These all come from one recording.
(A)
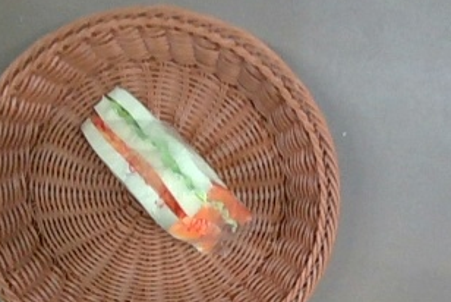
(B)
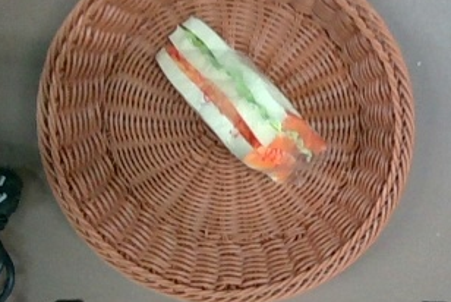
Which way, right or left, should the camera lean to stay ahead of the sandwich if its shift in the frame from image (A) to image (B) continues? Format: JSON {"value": "right"}
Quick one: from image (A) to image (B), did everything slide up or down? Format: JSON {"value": "up"}
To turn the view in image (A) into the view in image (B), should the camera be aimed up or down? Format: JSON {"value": "down"}
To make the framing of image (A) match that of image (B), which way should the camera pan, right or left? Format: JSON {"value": "left"}
